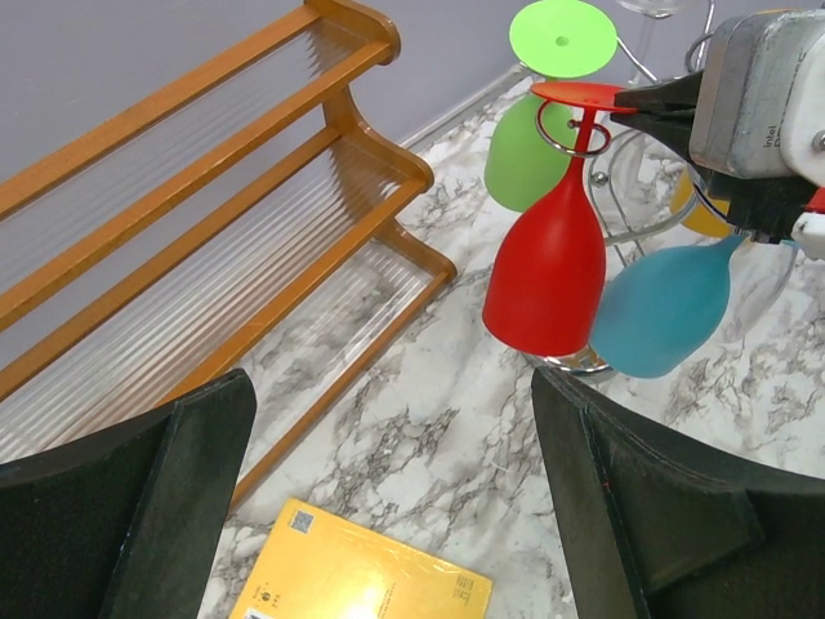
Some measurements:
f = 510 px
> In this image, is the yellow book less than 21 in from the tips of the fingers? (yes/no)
Yes
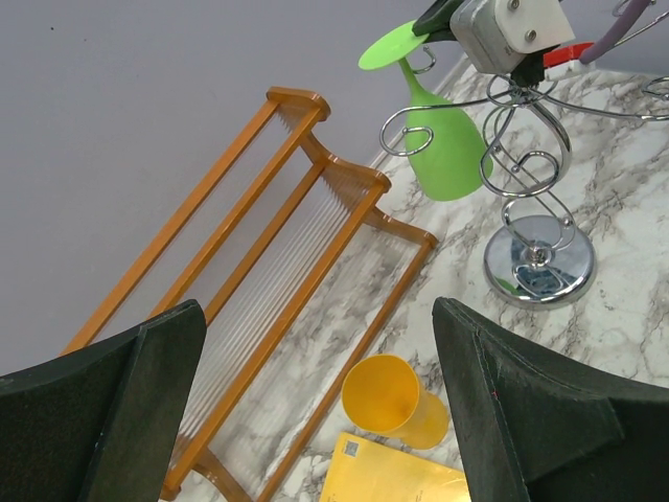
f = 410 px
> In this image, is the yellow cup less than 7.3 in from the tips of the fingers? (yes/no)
No
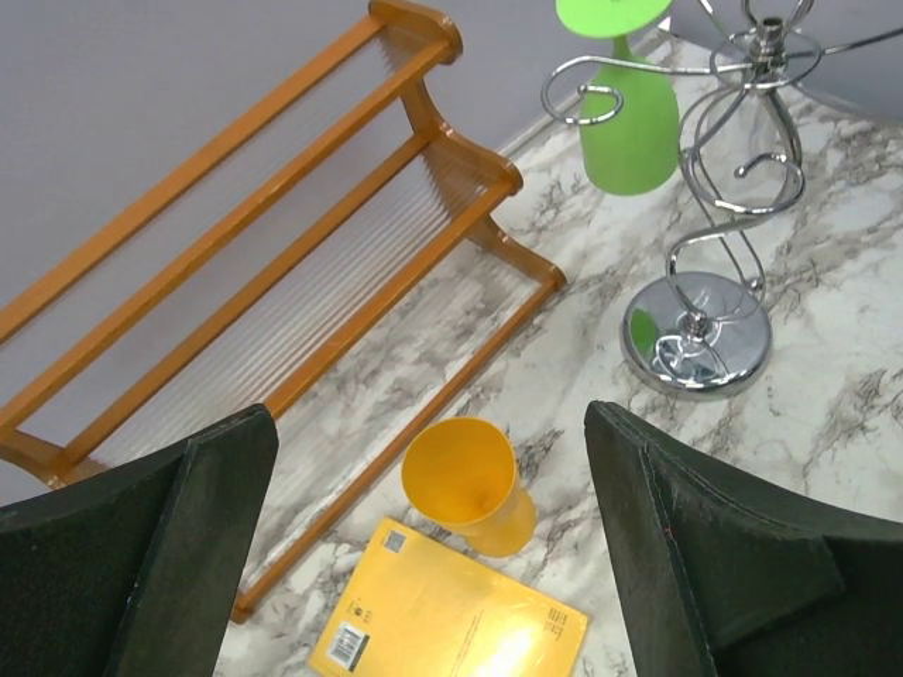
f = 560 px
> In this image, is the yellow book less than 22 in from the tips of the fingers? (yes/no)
Yes
